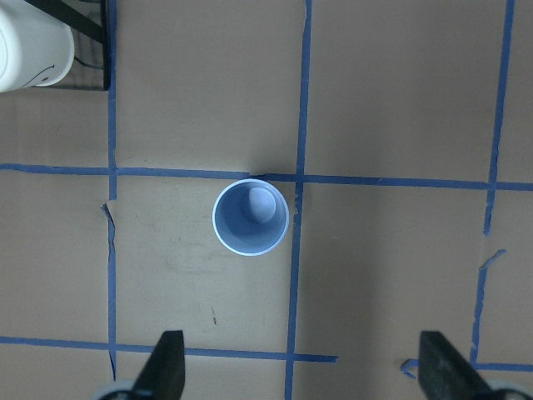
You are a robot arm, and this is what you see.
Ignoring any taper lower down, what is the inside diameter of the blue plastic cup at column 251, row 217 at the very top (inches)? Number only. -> 2.9
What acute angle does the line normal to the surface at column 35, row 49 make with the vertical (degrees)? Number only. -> 90
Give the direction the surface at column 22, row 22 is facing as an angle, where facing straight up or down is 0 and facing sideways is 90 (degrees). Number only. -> 78
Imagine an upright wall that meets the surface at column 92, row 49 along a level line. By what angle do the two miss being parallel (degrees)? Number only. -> 85
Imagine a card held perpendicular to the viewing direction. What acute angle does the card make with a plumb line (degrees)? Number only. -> 84
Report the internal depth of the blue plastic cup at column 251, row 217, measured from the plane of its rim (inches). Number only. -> 4.0
